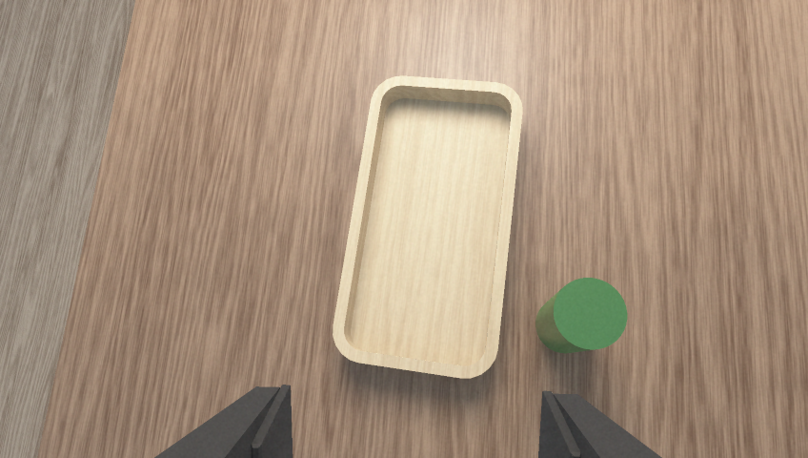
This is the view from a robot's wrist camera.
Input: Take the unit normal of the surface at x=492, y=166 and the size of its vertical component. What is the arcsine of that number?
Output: Approximately 90°
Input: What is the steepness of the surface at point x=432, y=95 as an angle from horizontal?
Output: Approximately 88°
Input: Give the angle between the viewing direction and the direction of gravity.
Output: Approximately 15°
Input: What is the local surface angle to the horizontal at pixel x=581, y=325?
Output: Approximately 0°
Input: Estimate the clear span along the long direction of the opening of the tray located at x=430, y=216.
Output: Approximately 17 cm
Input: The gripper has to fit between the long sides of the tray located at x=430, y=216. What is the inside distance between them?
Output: Approximately 9 cm
